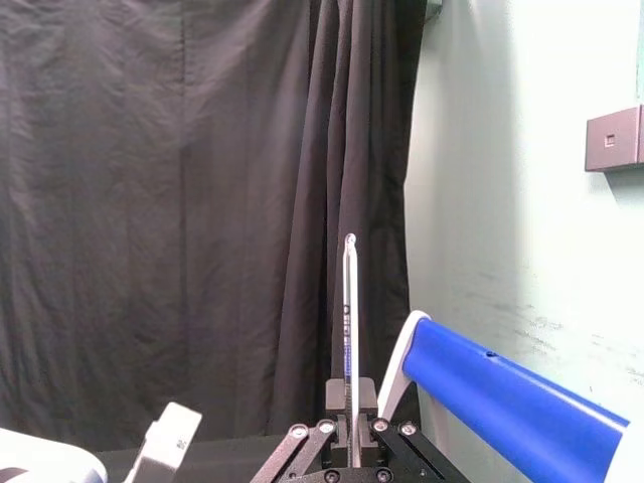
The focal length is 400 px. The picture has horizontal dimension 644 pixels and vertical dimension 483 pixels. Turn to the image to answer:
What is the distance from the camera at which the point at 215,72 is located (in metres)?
1.156

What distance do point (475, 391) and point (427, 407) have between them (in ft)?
2.804

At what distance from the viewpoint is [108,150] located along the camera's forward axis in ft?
3.903

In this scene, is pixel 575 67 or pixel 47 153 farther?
pixel 47 153

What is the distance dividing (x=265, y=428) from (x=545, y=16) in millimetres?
1175

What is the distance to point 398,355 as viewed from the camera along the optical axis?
486mm

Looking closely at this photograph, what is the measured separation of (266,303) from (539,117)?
2.611 feet

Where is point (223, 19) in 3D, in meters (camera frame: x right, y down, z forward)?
(-0.303, -0.678, 1.166)

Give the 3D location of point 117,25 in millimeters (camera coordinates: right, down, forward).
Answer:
(-629, -670, 1182)

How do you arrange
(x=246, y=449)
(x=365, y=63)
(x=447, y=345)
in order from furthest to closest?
(x=365, y=63) > (x=246, y=449) > (x=447, y=345)

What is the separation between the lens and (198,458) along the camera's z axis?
62.0cm

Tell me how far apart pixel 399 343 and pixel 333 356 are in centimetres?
42.2

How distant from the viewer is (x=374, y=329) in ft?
3.182

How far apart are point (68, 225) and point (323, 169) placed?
81.1cm

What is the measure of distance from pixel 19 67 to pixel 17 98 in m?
0.092

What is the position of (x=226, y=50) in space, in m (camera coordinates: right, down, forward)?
(-0.291, -0.578, 1.155)

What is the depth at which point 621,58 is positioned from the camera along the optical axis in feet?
2.055

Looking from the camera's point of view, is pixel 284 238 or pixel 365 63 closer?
pixel 365 63

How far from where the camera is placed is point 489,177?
938 mm

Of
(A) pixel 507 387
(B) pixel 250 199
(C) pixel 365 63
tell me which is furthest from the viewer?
(B) pixel 250 199

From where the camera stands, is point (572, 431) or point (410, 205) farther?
point (410, 205)

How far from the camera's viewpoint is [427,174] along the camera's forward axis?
1.219 m

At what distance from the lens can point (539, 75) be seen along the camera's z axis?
0.789 metres
